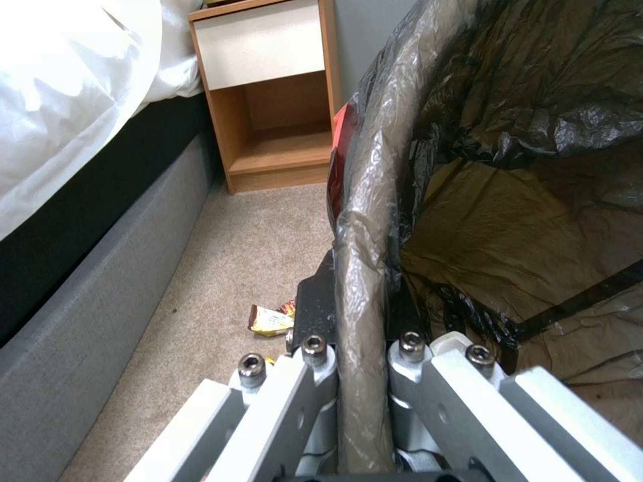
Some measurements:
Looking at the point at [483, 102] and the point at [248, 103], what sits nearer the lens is the point at [483, 102].
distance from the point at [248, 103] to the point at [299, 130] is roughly 217 mm
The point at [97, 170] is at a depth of 636 mm.
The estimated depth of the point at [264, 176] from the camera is 1090 mm.
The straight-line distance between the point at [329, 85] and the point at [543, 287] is 825 mm.
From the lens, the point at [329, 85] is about 945 mm away.
